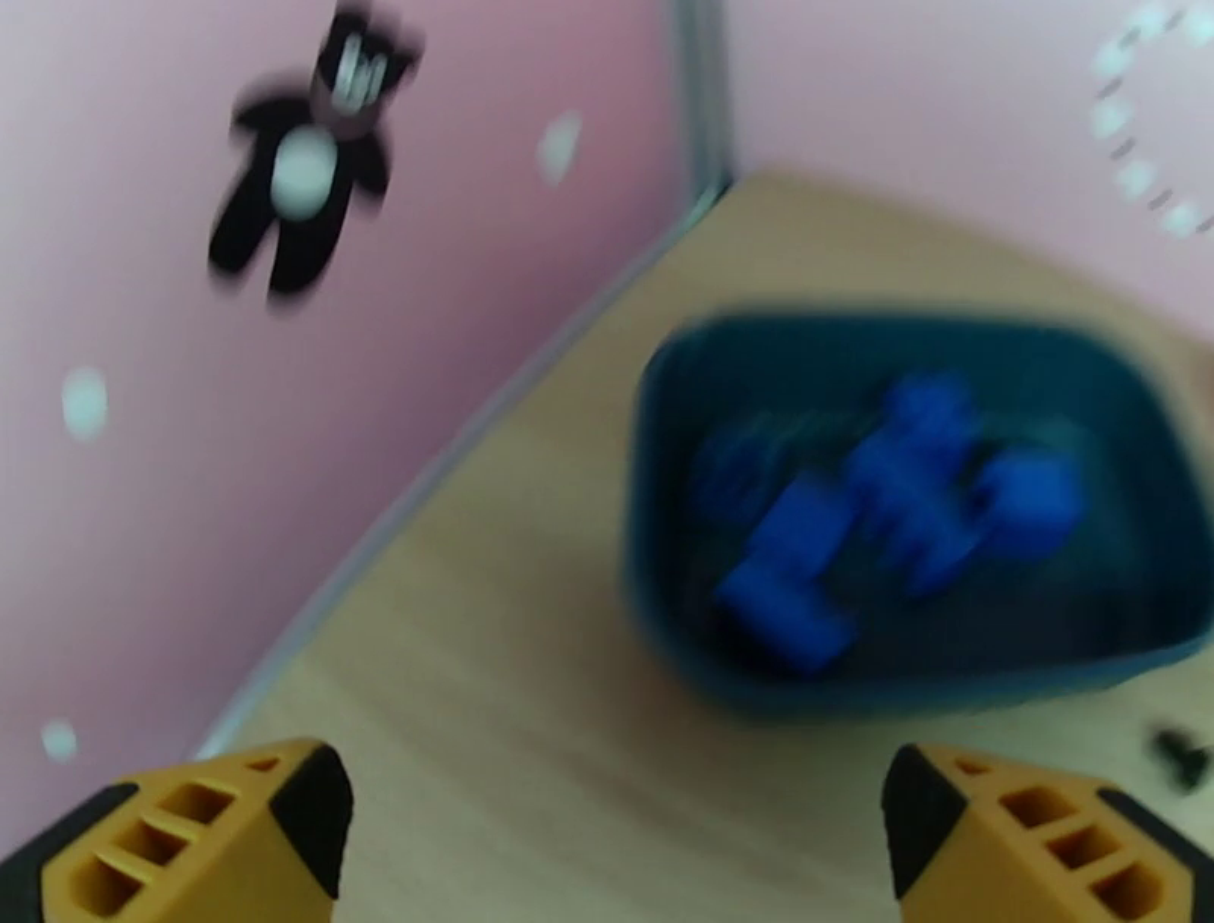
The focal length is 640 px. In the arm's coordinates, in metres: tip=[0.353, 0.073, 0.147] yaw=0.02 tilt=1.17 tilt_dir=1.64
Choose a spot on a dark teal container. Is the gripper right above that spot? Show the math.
Dark teal container: at (1119, 607)
Spot straight below the gripper: (662, 853)
Offset right in the picture ≈ 0.210 m
Offset up in the picture ≈ 0.064 m
Picture right, in the arm's axes = (cos(yaw), sin(yaw)) = (cos(0.02), sin(0.02)) = (1.000, 0.020)
Picture up, in the arm's axes = (-sin(yaw), cos(yaw)) = (-0.020, 1.000)
Move = offset right × picture right + offset up × picture up = 0.210 × (1.000, 0.020) + 0.064 × (-0.020, 1.000) = (0.209, 0.068) m
Target = tip + move = (0.353, 0.073) + (0.209, 0.068) = (0.562, 0.141) m
Distance to move = √(0.209² + 0.068²) = 0.220 m
Lined up (within 0.02 m)? 0.220 ≥ 0.02, so no
